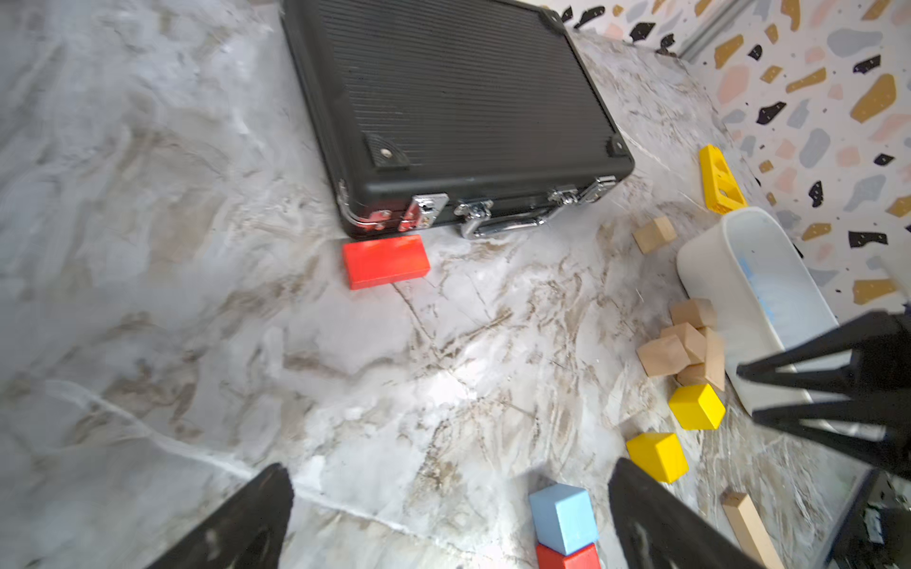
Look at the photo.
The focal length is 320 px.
the red block at pixel x=381, y=261 long side ... 6.0 centimeters
nearest to cam (the ribbed black case at pixel x=453, y=101|the blue cube at pixel x=561, y=504) ... The blue cube
the red block at pixel x=381, y=261 camera distance ... 23.3 centimeters
the red block at pixel x=381, y=261 physical width ... 3.1 centimeters
